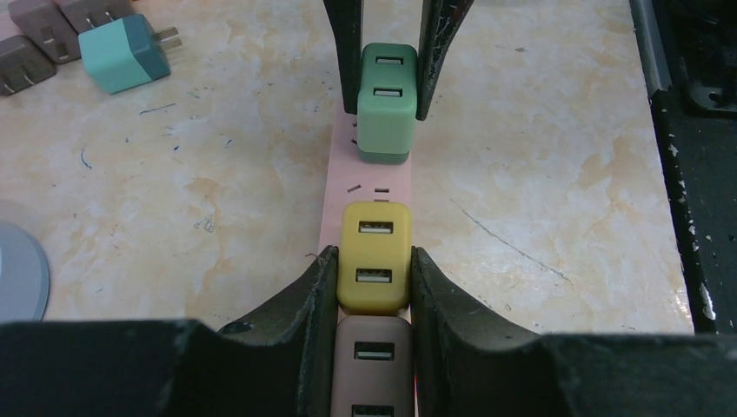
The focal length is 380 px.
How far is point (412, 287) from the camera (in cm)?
12.3
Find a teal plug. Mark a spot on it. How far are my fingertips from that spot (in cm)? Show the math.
Where the fingertips would meet: at (374, 257), depth ≈ 14.9 cm
Teal plug: at (123, 48), depth ≈ 24.4 cm
Forward = object depth − fingertip depth = 24.4 − 14.9 = 9.5 cm
Right of the fingertips ≈ -16.5 cm
Down from the fingertips ≈ -12.5 cm
Straight-line distance = √(forward² + right² + down²) = √(9.5² + (-16.5)² + (-12.5)²) = 22.8 cm
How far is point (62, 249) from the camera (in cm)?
21.3
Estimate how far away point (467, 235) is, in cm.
21.2
